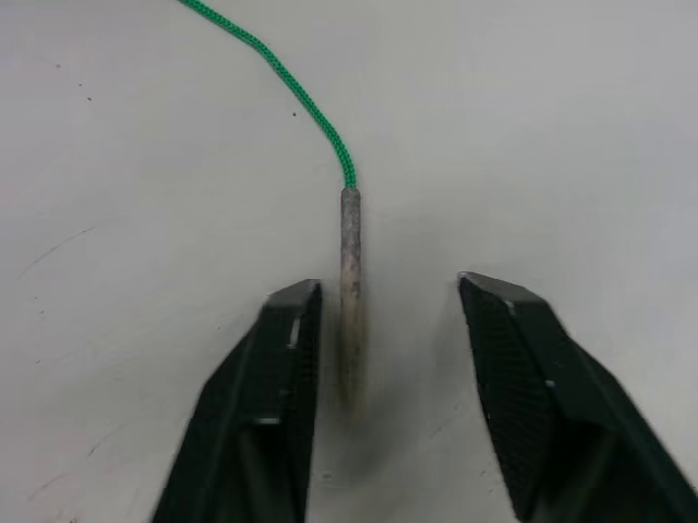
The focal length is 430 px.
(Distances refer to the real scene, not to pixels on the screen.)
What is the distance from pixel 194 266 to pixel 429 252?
57mm

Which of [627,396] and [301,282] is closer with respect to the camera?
[627,396]

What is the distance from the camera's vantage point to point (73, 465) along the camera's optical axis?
0.090 m

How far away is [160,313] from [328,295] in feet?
0.129

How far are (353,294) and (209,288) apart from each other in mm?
34

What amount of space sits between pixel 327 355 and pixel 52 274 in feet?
0.220

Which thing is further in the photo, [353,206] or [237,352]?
[353,206]

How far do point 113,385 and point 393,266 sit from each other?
6.9 centimetres

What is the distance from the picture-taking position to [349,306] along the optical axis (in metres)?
0.099

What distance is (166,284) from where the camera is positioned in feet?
0.329

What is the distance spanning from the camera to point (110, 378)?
0.312 ft

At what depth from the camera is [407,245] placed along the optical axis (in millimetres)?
106

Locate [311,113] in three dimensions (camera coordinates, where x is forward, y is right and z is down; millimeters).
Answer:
(112, -10, -38)

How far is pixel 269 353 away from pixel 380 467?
44mm

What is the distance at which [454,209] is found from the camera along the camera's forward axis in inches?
4.31

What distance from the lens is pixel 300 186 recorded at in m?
0.107

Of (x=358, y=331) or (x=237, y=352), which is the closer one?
(x=237, y=352)

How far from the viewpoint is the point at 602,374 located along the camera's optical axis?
64 mm

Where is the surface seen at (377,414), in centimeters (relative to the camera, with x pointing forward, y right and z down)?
(9.5, 0.6, 3.5)

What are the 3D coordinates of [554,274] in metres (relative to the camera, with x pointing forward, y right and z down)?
(0.110, 0.053, 0.004)

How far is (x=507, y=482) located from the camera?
0.245 feet
